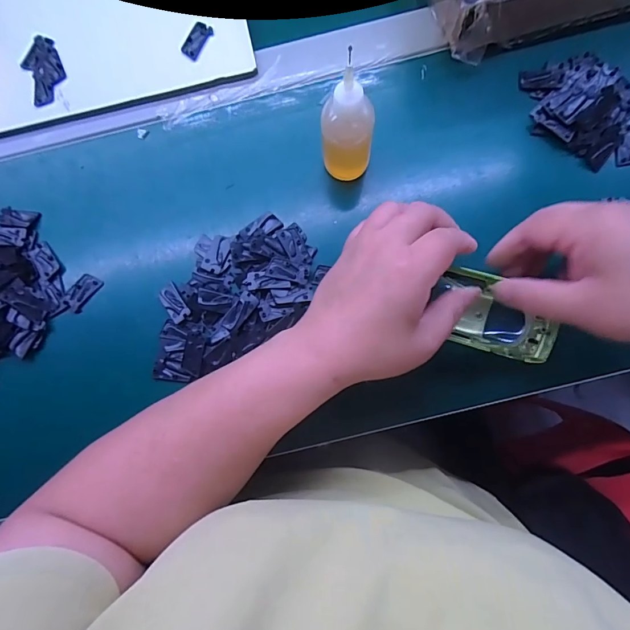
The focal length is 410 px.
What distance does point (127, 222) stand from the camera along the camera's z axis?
1.133 feet

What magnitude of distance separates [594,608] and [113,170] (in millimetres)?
433

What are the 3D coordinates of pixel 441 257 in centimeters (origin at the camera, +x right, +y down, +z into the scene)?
(7.8, -3.6, 25.0)

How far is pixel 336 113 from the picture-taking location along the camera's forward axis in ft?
0.911

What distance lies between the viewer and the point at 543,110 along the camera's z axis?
33.2 cm

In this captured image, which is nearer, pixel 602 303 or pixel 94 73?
pixel 602 303

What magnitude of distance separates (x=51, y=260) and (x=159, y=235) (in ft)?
0.306

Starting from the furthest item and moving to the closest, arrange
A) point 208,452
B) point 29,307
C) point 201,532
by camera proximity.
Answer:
1. point 29,307
2. point 208,452
3. point 201,532

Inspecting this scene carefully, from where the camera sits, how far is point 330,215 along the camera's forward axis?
0.344m

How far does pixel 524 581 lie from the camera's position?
0.650 feet

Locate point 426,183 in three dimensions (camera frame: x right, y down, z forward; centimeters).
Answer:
(9.4, -11.1, 34.2)

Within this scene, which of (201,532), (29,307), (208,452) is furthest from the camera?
(29,307)

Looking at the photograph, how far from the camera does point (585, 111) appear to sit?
0.320 metres

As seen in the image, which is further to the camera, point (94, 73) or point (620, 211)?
point (94, 73)

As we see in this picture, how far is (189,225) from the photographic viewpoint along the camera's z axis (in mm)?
346

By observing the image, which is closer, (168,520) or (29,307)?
(168,520)

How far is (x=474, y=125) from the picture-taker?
347mm

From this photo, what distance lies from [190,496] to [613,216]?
0.294 m

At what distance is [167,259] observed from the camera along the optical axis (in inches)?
13.44

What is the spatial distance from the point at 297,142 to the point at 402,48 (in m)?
0.124

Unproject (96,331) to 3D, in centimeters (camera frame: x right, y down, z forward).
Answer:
(-18.2, 1.4, 33.9)

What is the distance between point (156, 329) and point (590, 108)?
38.8cm

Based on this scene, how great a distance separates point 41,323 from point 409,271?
0.299m
